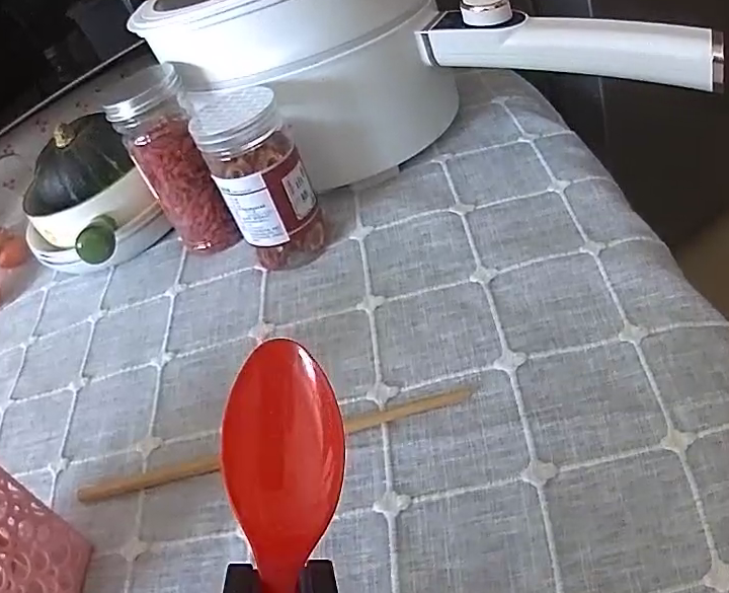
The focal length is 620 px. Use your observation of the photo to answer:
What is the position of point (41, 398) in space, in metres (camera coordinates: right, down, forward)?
(-0.239, 0.069, 0.414)

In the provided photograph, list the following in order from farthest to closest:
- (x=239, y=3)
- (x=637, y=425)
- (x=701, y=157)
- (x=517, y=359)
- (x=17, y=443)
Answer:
1. (x=701, y=157)
2. (x=17, y=443)
3. (x=239, y=3)
4. (x=517, y=359)
5. (x=637, y=425)

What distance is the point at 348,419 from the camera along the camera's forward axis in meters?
0.326

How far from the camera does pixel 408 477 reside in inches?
11.54

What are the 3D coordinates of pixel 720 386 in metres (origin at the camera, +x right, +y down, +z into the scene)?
(0.182, 0.036, 0.278)

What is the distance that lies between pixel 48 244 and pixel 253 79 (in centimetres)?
24.1

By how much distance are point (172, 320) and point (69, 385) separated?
0.091 metres

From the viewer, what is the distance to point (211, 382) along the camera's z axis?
1.237ft

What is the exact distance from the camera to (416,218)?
16.87 inches

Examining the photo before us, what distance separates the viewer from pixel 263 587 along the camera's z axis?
0.100 metres

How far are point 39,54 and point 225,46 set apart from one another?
302 millimetres

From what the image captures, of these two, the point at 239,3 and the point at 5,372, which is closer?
the point at 239,3

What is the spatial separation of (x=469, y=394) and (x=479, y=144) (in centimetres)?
23.8

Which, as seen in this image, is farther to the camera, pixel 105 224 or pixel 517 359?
pixel 105 224

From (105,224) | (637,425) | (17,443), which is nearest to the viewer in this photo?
(637,425)

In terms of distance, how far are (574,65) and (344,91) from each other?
15.6 centimetres

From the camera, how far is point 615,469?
0.265m

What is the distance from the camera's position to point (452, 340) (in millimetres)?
349

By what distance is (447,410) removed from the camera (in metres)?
0.316

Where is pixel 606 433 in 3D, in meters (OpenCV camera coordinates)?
(0.118, 0.061, 0.280)

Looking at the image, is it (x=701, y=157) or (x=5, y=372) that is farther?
(x=701, y=157)

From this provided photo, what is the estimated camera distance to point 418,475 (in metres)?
0.293

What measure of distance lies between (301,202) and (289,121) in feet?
0.199
